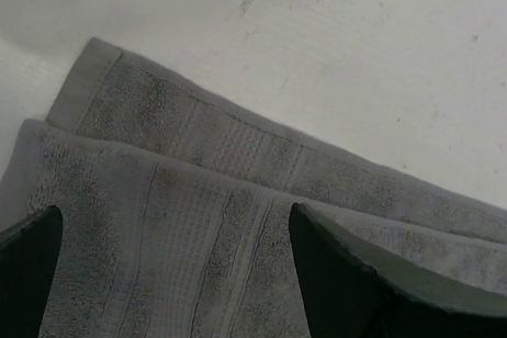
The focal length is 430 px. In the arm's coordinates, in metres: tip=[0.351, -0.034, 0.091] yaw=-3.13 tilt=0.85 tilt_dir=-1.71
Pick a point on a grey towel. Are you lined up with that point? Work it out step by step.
Grey towel: at (175, 186)
Where the gripper would land if lowered vertically: (158, 188)
Error right in the image ≈ 0.008 m
Error up in the image ≈ 0.001 m
Image right, in the arm's axes = (cos(yaw), sin(yaw)) = (cos(-3.13), sin(-3.13)) = (-1.000, -0.012)
Image up, in the arm's axes = (-sin(yaw), cos(yaw)) = (0.012, -1.000)
Move = error right × image right + error up × image up = 0.008 × (-1.000, -0.012) + 0.001 × (0.012, -1.000) = (-0.008, -0.001) m
Goal = tip + move = (0.351, -0.034) + (-0.008, -0.001) = (0.343, -0.035) m
Length of the move = √((-0.008)² + (-0.001)²) = 0.008 m
Lined up (within 0.02 m)? 0.008 < 0.02, so yes
